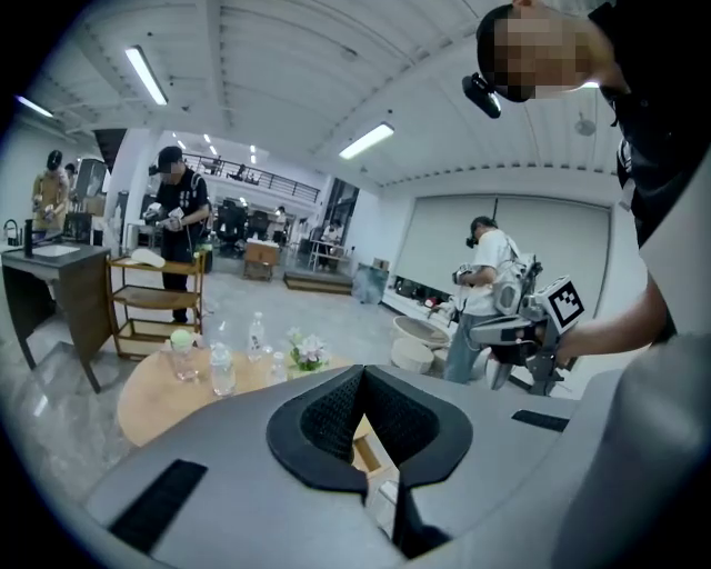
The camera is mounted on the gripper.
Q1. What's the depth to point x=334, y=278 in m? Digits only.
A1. 3.98

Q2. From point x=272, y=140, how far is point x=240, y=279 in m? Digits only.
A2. 2.77

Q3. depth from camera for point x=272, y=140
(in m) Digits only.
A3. 2.46

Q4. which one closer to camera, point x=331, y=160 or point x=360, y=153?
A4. point x=360, y=153

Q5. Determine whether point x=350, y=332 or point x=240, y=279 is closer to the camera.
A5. point x=350, y=332

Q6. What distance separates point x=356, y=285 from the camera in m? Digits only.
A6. 3.67

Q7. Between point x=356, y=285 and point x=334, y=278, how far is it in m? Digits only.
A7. 0.62

